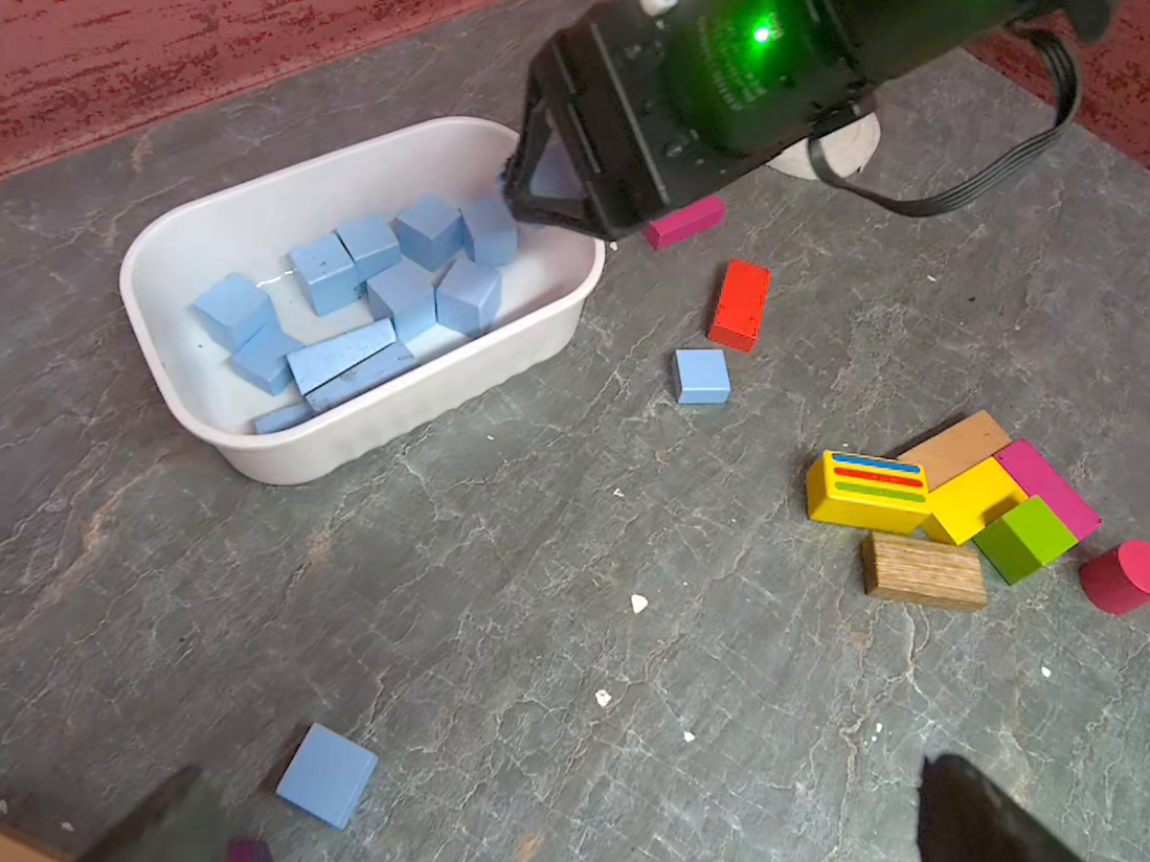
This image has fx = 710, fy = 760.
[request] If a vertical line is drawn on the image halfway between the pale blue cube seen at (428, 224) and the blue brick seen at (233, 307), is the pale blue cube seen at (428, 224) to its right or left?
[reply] right
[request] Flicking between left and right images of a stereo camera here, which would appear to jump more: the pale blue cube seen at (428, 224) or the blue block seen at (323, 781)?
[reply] the blue block
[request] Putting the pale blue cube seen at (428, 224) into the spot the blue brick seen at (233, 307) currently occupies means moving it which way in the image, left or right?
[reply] left
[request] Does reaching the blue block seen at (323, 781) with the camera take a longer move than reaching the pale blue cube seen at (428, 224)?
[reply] no
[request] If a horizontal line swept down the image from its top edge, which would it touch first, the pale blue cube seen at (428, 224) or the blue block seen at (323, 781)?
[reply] the pale blue cube
